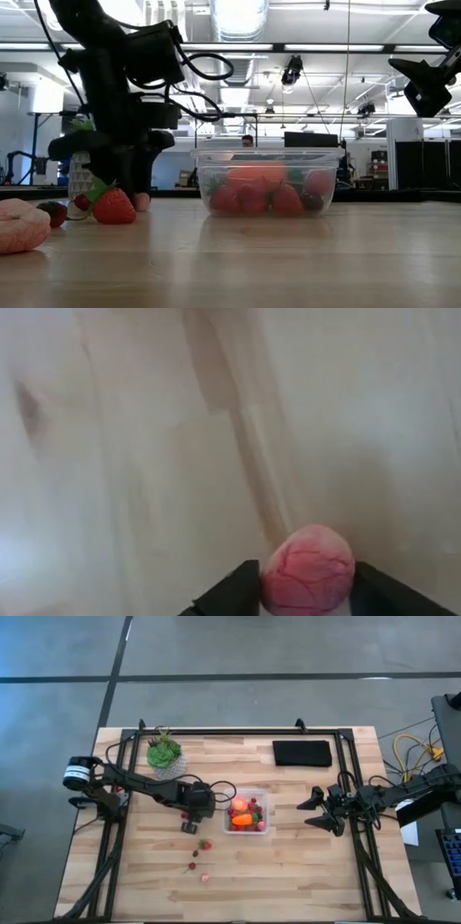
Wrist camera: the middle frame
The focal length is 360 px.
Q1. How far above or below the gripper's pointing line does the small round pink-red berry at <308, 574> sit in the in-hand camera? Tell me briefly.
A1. Around 0.7cm up, I think.

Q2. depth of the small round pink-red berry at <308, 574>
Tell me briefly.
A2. The small round pink-red berry at <308, 574> sits about 9.6cm away.

